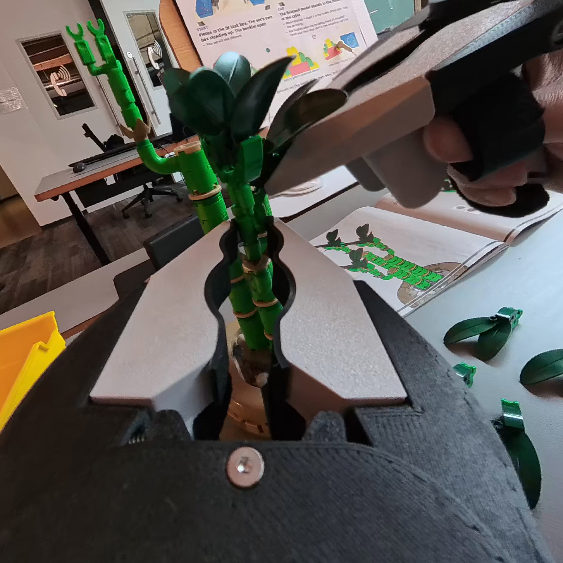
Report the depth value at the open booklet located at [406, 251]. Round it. Close to 35 centimeters.
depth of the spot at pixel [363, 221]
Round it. The camera is 42 centimeters from the spot at pixel [363, 221].
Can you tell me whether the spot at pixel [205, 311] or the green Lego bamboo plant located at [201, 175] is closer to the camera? The spot at pixel [205, 311] is closest.
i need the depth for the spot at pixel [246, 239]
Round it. 14 centimeters.
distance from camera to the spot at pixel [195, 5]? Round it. 37 centimeters from the camera.
